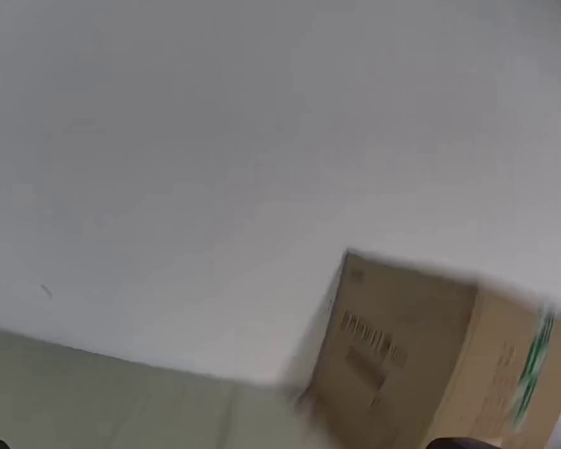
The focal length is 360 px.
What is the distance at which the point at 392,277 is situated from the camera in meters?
0.905

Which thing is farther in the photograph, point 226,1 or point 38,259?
point 226,1

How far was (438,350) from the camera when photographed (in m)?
0.666

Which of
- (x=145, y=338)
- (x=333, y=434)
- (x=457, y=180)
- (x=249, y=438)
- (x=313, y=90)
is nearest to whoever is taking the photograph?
(x=249, y=438)

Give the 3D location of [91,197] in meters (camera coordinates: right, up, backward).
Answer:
(-0.557, 0.093, -0.973)

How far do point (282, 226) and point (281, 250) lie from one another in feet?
0.246

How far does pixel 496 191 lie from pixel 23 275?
178.4 centimetres

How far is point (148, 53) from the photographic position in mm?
1006

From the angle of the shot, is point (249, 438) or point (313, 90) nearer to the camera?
point (249, 438)

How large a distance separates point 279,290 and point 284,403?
0.357 metres

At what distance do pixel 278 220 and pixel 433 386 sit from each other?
66.5 cm

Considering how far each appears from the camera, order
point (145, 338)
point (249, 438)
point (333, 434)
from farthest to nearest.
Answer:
point (145, 338), point (333, 434), point (249, 438)

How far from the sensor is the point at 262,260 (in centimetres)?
111.2

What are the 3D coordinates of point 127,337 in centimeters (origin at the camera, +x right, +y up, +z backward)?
(-47.0, -34.7, -100.0)

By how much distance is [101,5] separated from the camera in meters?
0.958

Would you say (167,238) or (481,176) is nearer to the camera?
(167,238)

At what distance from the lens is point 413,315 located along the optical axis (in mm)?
781

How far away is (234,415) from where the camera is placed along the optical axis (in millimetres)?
837

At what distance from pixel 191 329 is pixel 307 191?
56.6cm

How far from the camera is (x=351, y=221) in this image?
1187 millimetres

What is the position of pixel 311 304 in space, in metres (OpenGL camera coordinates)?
(0.104, -0.259, -1.158)

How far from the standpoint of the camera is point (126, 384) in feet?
2.726

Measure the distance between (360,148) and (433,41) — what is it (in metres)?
0.590
